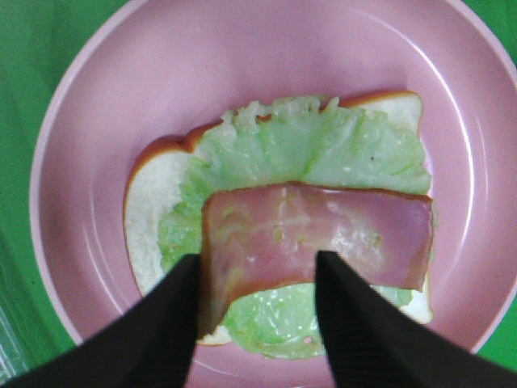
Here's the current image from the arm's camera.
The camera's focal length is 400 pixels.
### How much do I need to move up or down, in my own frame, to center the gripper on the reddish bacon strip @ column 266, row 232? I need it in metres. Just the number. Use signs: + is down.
-0.006

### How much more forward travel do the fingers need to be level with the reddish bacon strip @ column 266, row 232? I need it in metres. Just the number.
0.018

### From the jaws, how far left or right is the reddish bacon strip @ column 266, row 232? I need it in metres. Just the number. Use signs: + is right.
0.004

